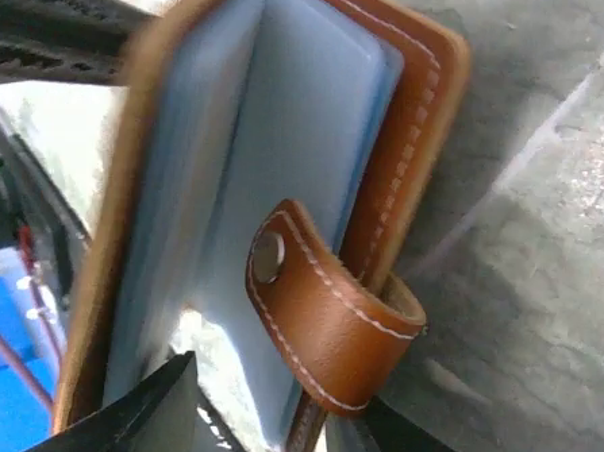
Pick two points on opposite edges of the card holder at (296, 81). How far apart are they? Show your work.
Physical span ≈ 4.9 cm
Edge pixels: (107, 185), (398, 249)
Apparent span = √((398 - 107)² + (249 - 185)²) = 298 px
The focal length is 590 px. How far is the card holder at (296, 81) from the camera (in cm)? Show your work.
Distance = focal length · physical span / apparent span = 590 · 4.9 / 298 = 9.7 cm
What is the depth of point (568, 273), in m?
0.090
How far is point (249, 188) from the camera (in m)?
0.119
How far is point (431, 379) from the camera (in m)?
0.124
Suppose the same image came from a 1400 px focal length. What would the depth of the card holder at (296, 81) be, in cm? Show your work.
Distance = focal length · physical span / apparent span = 1400 · 4.9 / 298 = 23.0 cm
